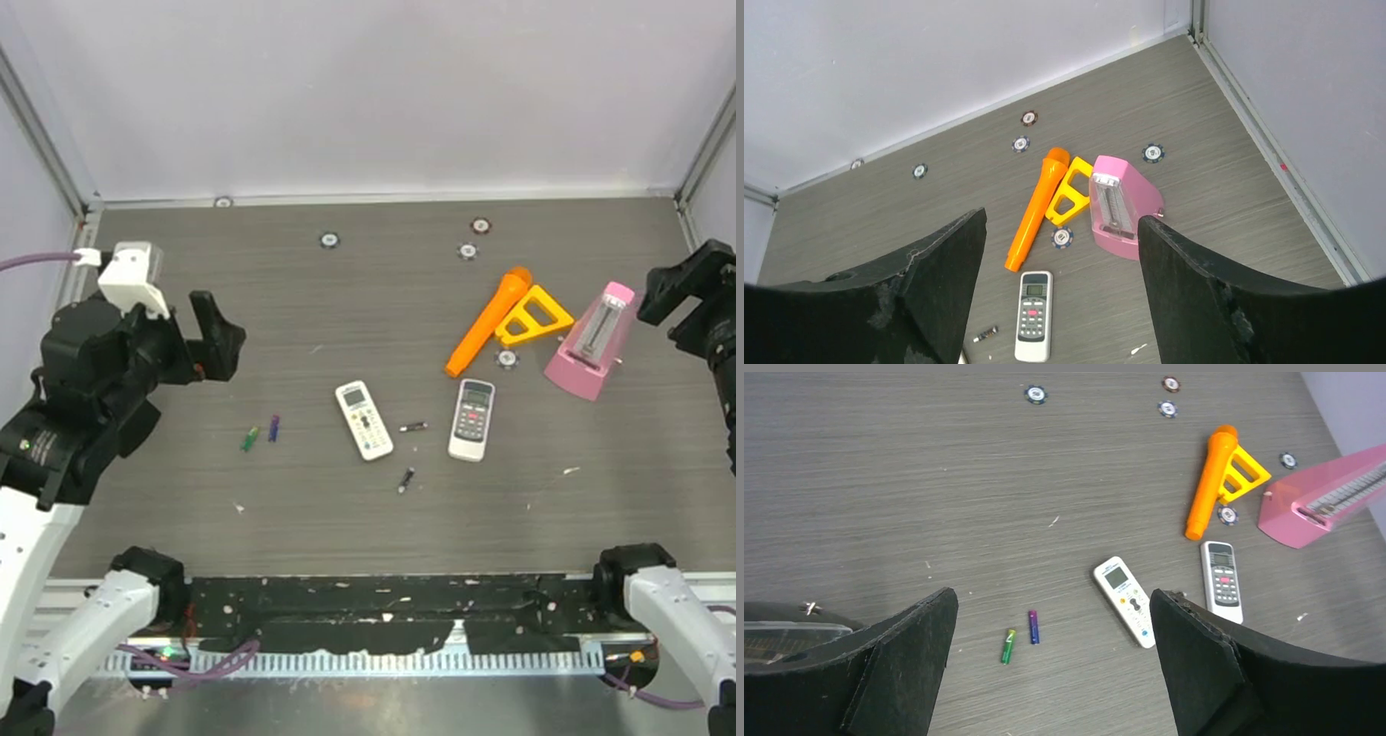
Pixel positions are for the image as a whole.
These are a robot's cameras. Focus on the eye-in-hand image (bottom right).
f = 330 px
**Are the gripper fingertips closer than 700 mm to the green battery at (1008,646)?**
Yes.

